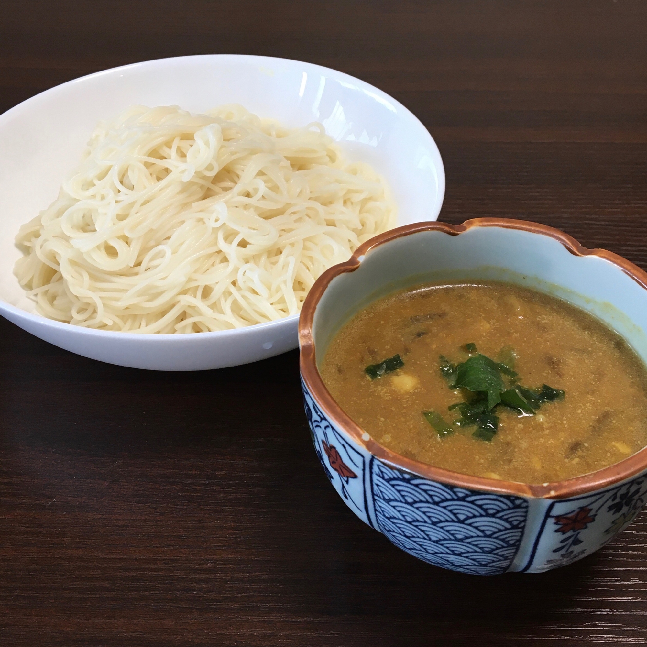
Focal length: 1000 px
1. What's the physical length of the cooked noodle at <198, 222>?
[A] 1440 millimeters [B] 347 millimeters [C] 706 millimeters [D] 170 millimeters
D
2. Depth estimate for the cooked noodle at <198, 222>, please.
[A] 945 millimeters [B] 449 millimeters
B
